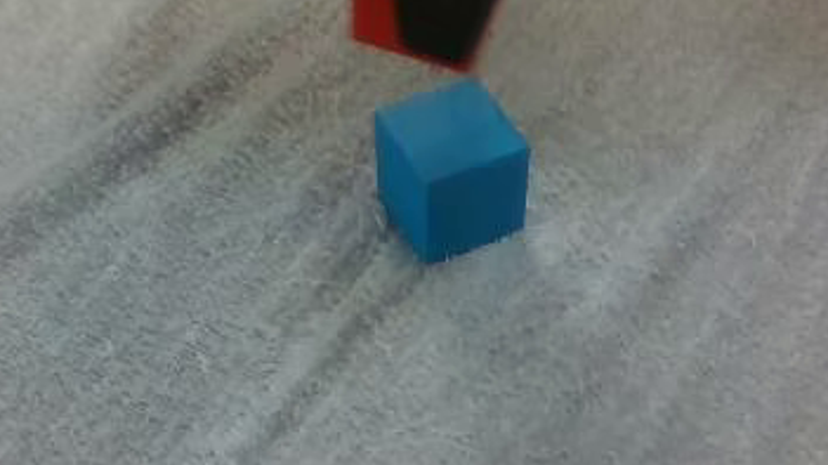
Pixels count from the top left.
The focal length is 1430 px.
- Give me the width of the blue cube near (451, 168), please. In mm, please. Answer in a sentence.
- The physical width of the blue cube near (451, 168) comes out to 53 mm.
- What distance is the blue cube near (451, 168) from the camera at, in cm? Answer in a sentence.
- The depth of the blue cube near (451, 168) is 43.7 cm.
